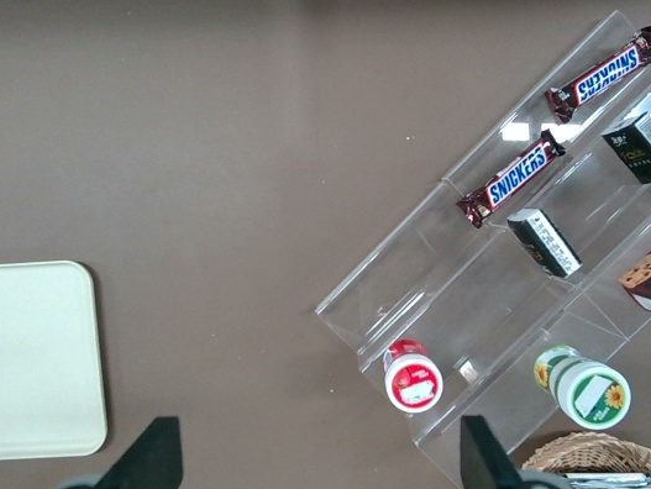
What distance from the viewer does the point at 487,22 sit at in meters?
0.597

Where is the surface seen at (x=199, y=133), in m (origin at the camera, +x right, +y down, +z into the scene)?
(-0.155, -0.137, 0.619)

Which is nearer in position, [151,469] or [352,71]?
[151,469]

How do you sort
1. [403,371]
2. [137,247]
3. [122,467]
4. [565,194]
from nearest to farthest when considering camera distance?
[122,467], [403,371], [565,194], [137,247]

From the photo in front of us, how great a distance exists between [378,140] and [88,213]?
0.372 m

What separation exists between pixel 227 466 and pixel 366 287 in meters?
0.295

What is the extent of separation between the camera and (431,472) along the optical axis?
0.634 meters

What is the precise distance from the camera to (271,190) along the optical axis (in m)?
0.619

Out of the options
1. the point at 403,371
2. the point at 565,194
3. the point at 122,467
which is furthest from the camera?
the point at 565,194

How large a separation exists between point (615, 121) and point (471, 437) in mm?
567

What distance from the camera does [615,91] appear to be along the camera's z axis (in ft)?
1.851

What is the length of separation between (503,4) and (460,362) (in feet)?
1.458

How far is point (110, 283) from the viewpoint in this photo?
0.634 meters

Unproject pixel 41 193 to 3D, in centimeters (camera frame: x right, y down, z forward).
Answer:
(-34.9, -6.3, 63.2)

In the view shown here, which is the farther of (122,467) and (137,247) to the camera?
(137,247)

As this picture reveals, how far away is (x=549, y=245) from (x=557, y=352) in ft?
0.324

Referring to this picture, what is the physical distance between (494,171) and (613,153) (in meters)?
0.140

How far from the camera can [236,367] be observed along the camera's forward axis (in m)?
0.635

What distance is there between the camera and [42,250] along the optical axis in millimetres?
635

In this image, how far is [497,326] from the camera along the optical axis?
1.988 ft

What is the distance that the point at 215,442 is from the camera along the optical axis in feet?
2.108

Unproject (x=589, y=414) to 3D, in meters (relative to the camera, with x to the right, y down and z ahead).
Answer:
(0.206, 0.132, 0.370)
